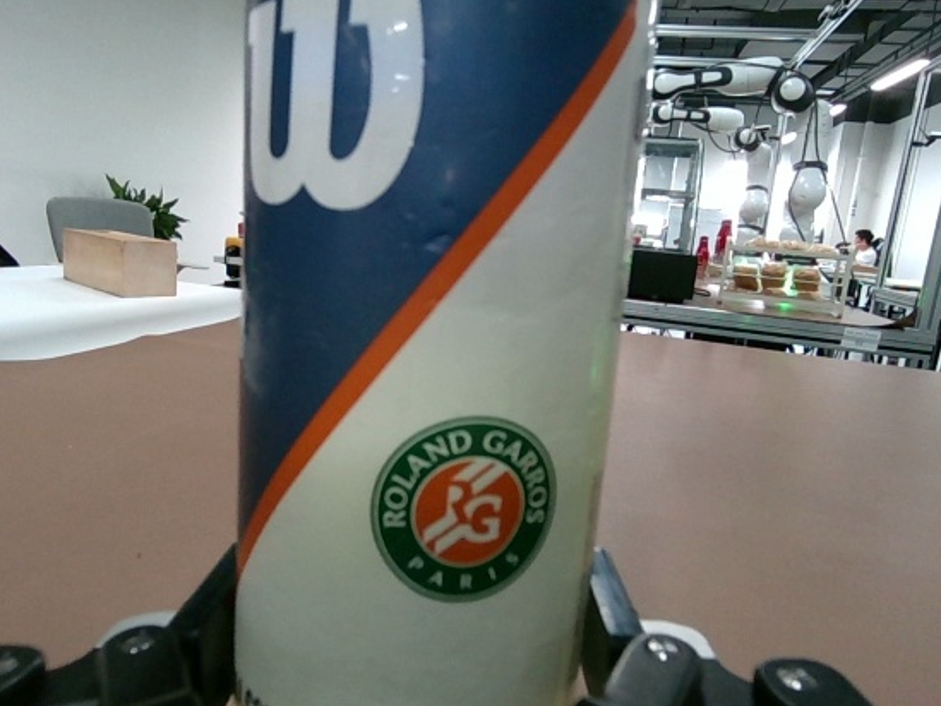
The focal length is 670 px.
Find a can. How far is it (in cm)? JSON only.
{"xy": [446, 81], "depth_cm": 8.9}
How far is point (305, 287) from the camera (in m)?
0.100
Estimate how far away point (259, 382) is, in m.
0.109
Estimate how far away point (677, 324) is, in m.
1.595
